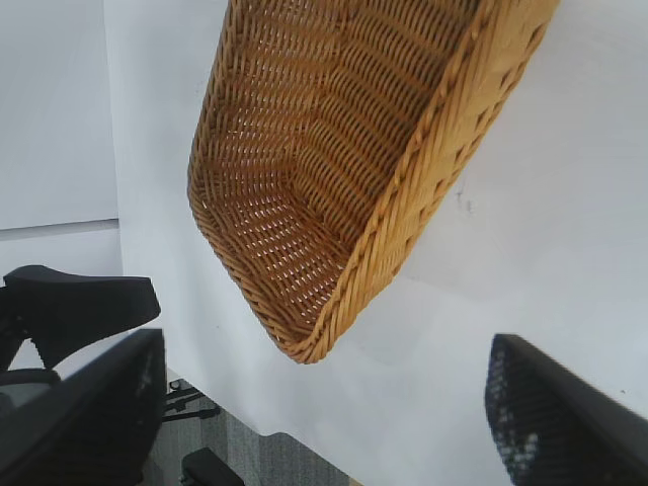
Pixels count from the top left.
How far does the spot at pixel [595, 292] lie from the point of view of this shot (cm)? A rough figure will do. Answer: It's roughly 26 cm from the lens.
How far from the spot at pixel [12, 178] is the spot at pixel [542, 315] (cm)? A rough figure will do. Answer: It's about 68 cm.
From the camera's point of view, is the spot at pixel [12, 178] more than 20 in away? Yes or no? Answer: yes
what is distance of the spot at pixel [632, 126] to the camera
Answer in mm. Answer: Depth: 240 mm.
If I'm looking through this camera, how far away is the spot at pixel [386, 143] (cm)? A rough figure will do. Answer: It's 34 cm away.
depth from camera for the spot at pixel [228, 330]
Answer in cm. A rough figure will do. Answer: I'd say 54 cm.
